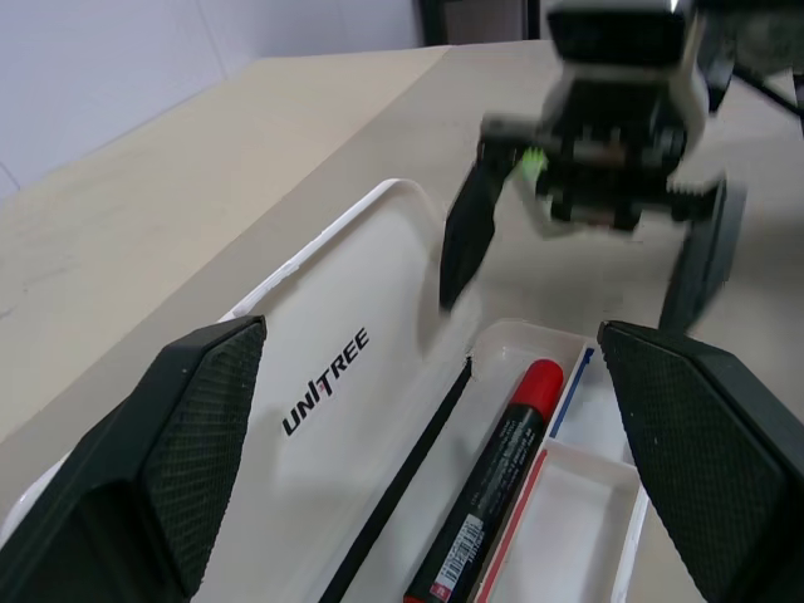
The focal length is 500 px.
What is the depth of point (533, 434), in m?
0.202
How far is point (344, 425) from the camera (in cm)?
19.1
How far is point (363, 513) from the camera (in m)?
0.193
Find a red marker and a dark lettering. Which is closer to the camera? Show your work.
Red marker: pixel (450, 568), depth ~ 16.6 cm
Dark lettering: pixel (339, 364), depth ~ 19.0 cm
Compare the depths: 16.6 < 19.0
Answer: red marker
